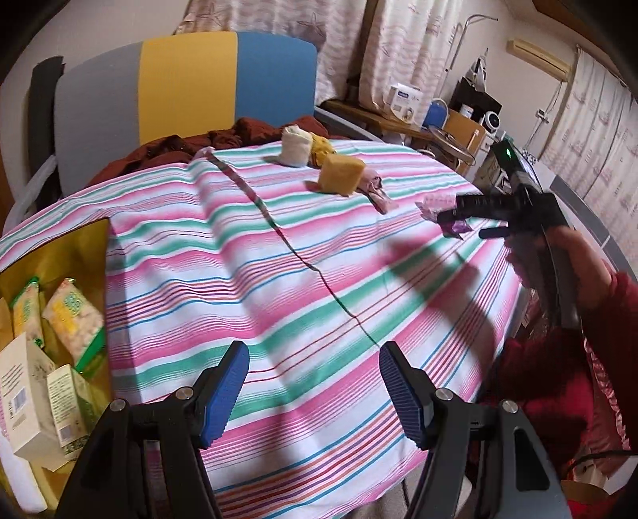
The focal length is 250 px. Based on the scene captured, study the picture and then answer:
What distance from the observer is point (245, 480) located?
0.375ft

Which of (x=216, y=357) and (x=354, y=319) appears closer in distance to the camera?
(x=216, y=357)

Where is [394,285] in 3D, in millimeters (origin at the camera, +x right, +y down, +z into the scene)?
(89, 7, 261)

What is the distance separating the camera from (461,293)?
281mm

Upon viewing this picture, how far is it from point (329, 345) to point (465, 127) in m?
2.424

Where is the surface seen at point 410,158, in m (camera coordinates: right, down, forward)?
(0.294, -0.366, 0.640)

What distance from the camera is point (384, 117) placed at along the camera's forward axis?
3.327 ft

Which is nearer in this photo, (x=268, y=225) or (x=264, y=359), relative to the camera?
(x=264, y=359)

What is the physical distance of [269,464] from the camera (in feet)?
0.414

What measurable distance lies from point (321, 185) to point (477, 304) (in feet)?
0.950

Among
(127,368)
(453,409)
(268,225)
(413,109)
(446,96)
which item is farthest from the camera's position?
(446,96)

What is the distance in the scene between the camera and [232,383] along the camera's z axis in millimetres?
92

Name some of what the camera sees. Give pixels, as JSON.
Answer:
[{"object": "gold box", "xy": [76, 248]}]

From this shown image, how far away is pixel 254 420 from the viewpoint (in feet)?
0.475

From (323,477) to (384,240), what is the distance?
28.3 centimetres

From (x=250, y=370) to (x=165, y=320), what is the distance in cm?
8.5

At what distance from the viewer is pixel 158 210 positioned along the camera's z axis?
0.878 ft

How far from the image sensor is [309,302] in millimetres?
222
